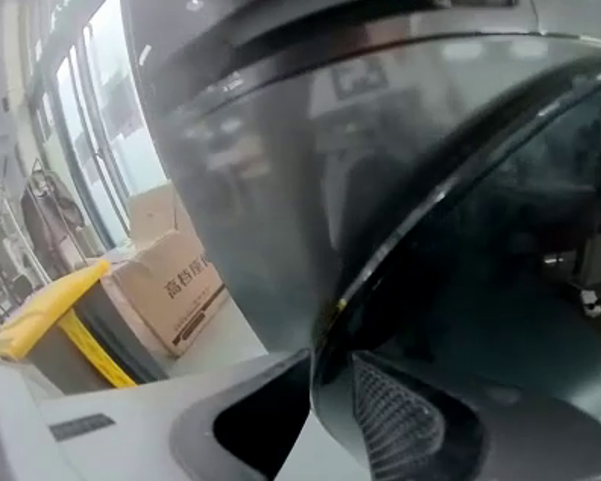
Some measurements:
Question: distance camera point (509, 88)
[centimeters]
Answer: It's about 6.4 centimeters away.

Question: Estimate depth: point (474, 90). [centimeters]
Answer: Maybe 7.2 centimeters.

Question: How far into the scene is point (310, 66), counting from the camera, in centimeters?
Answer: It's roughly 9.3 centimeters from the lens.

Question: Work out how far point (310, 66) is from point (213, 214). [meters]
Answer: Straight line: 0.109 meters.

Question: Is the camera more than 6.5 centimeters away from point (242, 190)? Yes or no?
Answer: Yes

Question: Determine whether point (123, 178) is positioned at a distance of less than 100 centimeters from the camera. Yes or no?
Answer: No

